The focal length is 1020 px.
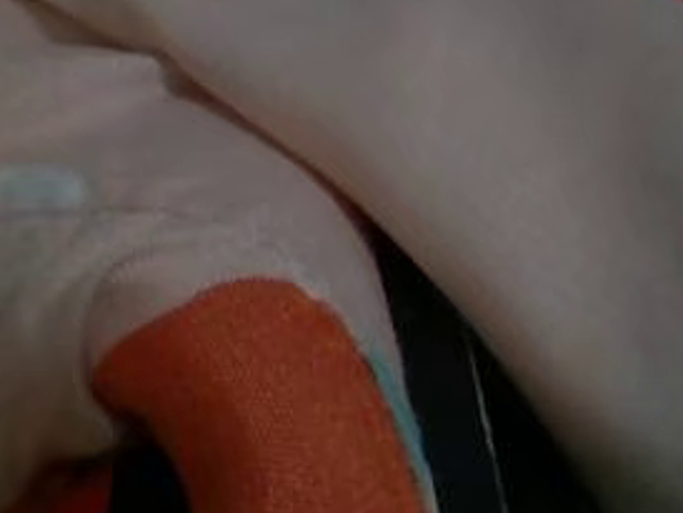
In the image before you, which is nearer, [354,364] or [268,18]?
[354,364]

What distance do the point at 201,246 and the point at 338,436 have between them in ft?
0.052

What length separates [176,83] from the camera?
0.310 ft

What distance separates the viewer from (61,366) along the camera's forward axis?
68mm

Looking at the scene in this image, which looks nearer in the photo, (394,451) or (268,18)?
(394,451)

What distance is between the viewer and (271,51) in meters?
0.089

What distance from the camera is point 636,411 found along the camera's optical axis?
0.073m

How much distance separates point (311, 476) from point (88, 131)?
4.0 centimetres

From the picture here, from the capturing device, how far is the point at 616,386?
0.241 feet

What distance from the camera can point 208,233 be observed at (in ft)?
0.231

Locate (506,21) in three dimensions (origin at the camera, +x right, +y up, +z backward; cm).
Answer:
(1.5, 2.1, -9.3)

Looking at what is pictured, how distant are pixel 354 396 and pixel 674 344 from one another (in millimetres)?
24

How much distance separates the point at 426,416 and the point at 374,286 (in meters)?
0.010

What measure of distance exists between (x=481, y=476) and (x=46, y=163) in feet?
0.136

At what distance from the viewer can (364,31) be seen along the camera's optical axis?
0.298 feet

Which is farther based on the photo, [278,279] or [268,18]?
[268,18]

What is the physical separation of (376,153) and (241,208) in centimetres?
1.3

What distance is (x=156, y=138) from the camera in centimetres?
8.5

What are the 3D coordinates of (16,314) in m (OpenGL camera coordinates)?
(-0.023, -0.004, -0.072)

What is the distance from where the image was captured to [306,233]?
76mm

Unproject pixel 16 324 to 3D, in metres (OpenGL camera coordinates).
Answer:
(-0.023, -0.005, -0.071)
